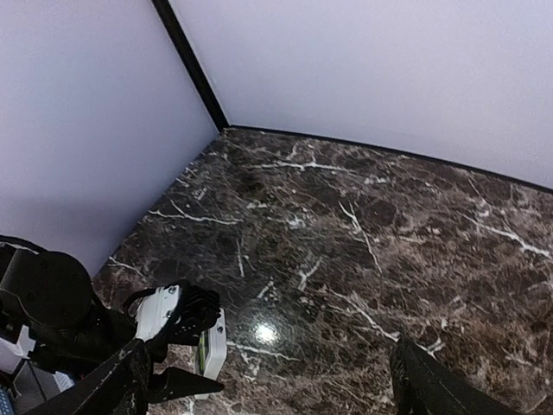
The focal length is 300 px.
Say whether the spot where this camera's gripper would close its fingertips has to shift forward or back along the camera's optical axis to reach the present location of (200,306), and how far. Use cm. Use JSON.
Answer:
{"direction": "forward", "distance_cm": 12.4}

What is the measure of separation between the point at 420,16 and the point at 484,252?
0.407m

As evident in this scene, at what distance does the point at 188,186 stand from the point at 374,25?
0.574m

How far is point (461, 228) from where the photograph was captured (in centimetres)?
44.0

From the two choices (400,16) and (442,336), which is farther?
(400,16)

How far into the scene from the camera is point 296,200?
1.980 ft

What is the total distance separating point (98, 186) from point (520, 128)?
3.069 ft

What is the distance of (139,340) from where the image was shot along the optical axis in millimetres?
90

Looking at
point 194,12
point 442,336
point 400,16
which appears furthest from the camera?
point 194,12

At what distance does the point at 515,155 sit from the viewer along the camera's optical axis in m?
0.439

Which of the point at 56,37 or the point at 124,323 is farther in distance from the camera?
the point at 56,37

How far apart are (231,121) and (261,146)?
214 millimetres

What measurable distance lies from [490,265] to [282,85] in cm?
59.2

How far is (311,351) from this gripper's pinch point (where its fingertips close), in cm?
35.0

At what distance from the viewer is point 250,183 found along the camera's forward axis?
68.1 centimetres

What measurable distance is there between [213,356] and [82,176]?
58.2cm

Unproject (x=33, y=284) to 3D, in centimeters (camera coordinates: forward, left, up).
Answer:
(15.4, 16.2, -5.2)

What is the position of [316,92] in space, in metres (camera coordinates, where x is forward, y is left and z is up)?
(0.643, -0.111, 0.266)

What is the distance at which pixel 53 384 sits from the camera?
46.5cm

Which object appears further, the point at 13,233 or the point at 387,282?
the point at 13,233

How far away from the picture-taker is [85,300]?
17.4 cm

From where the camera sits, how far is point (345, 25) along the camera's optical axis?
1.558ft

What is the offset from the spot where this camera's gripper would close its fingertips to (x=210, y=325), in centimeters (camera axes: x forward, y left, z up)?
(12.7, 4.7, -4.1)

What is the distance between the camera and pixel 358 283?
1.467 feet

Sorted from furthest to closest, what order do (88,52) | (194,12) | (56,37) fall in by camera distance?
(194,12) > (88,52) > (56,37)

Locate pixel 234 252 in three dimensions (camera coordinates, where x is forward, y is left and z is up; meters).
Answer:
(0.566, 0.066, -0.084)

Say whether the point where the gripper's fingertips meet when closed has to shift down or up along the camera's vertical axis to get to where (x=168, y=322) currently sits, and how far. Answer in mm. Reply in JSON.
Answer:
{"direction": "down", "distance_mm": 39}
